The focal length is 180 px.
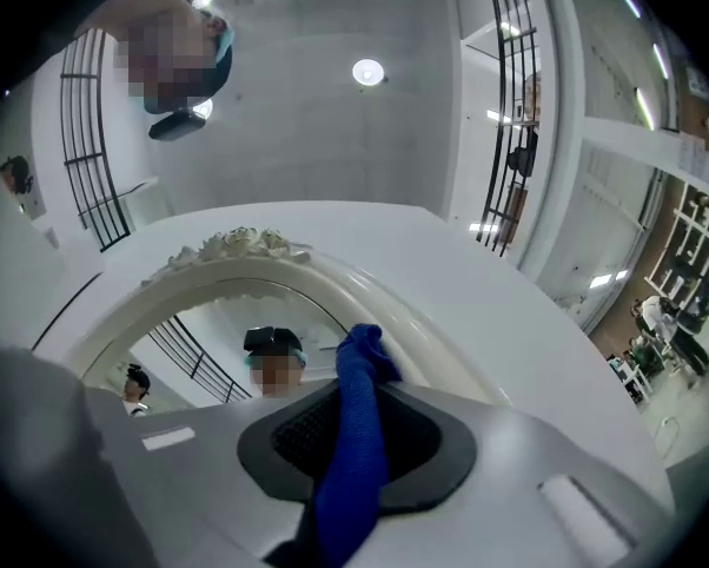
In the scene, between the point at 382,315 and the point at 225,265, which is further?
the point at 225,265

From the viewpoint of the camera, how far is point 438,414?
0.192 feet

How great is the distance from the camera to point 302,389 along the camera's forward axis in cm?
8.3

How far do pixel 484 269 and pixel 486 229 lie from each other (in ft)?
10.463

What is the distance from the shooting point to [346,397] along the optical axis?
0.274 ft

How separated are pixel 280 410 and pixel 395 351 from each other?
7.1 centimetres

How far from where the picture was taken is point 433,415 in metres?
0.058

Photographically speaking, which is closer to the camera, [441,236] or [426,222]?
[441,236]

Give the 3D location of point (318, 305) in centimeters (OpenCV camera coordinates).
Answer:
(-3.7, 2.2, 18.0)

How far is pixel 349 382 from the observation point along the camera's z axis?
90 millimetres

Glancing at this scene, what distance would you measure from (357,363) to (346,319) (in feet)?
0.171

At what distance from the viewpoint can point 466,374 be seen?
0.272 ft

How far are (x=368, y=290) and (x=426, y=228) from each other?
389 mm

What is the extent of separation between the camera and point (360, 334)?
0.362ft

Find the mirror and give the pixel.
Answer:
(219, 325)

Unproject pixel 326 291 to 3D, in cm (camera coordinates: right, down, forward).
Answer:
(-2.6, 0.7, 16.5)

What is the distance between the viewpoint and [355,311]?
0.138 metres

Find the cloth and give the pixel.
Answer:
[351, 455]

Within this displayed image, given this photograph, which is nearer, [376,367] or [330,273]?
[376,367]
